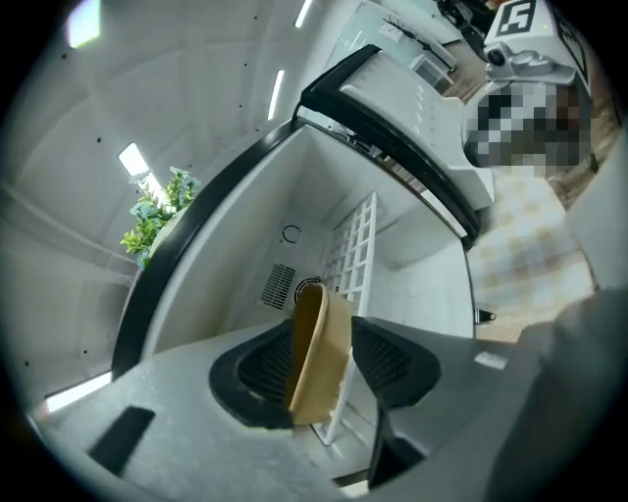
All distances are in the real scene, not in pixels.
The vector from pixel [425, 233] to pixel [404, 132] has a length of 21 cm.
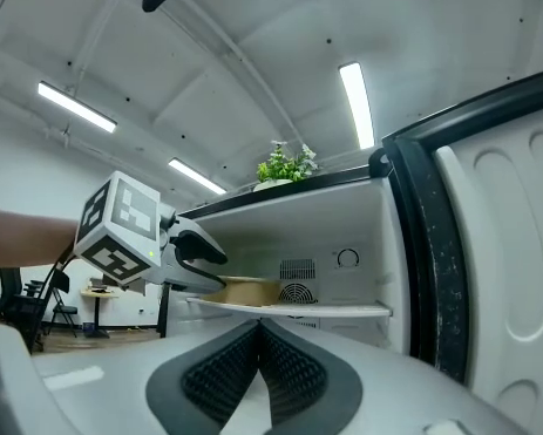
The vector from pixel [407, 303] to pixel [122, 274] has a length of 29 cm.
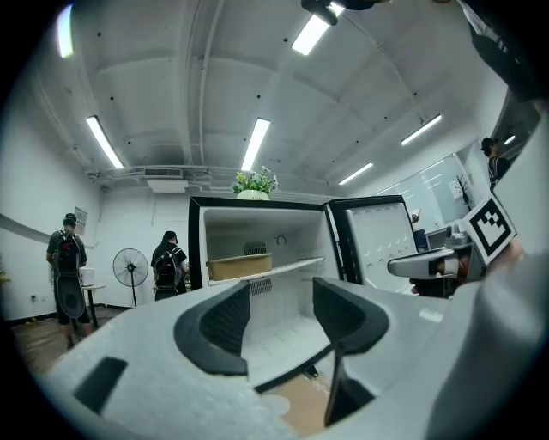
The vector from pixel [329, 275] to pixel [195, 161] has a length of 349 cm.
